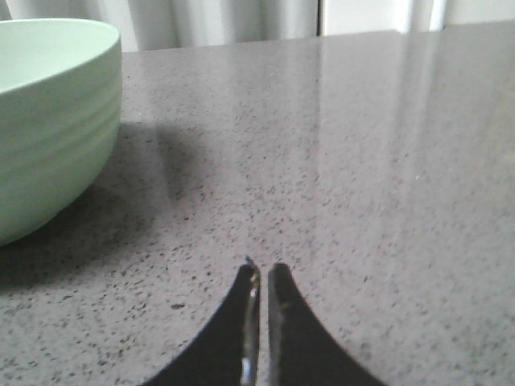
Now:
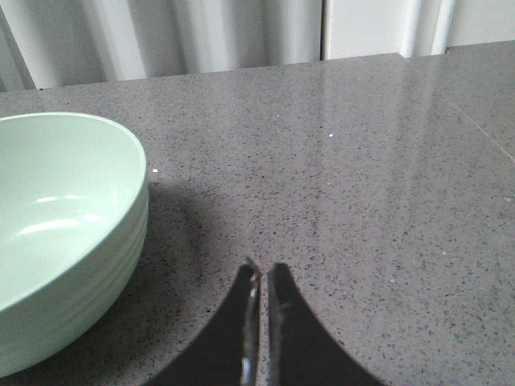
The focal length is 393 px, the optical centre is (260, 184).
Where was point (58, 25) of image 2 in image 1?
out of view
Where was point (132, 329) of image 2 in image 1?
[98, 234]
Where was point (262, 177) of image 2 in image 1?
[253, 117]
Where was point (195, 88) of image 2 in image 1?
[188, 56]
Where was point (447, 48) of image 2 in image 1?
[445, 26]
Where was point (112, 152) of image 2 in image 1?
[87, 56]
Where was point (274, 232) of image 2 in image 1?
[264, 157]
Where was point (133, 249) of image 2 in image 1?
[98, 126]
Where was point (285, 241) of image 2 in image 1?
[275, 164]
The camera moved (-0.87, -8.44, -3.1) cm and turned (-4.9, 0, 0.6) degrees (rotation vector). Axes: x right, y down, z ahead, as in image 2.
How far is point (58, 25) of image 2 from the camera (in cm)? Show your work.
In image 1: out of view, so can't triangulate
Estimated depth ≈ 56.4 cm
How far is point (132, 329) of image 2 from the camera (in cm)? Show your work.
In image 1: (98, 234)
Lens distortion: small
Corrected for the turn = (98, 234) rotated by (4.9, 0, -0.6) degrees = (100, 202)
Shift in y = 202 − 329 = -127 px
Pixels from centre = 202 − 184 = 18 px
Depth = (focal length × move down − pixels from centre × move ahead) / shift = (393 × (-8.44) − 18 × (-3.1)) / (-127) = (-3316.92 − (-55.8)) / (-127) = -3261.12 / (-127) = 25.7 cm
